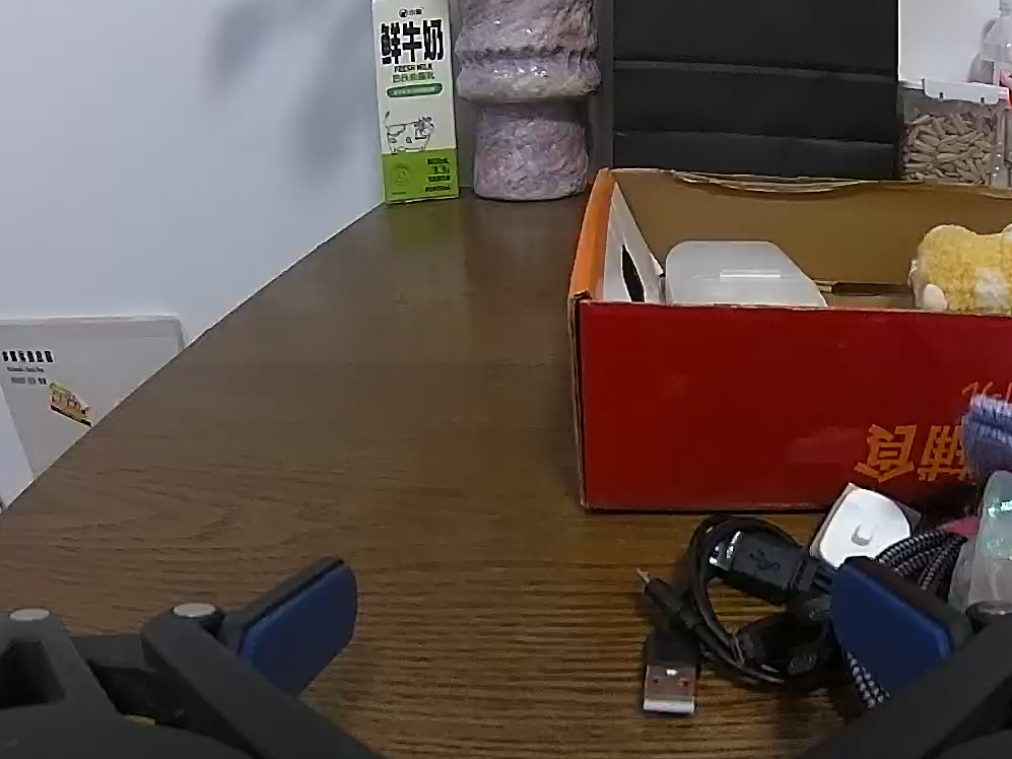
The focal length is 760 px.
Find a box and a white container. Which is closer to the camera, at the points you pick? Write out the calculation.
Box: pixel (699, 409), depth ≈ 22.2 cm
White container: pixel (699, 272), depth ≈ 33.2 cm
Compare the depths: 22.2 < 33.2
Answer: box
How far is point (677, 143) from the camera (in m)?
0.649
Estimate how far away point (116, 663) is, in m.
0.080
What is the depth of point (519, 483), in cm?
26.4
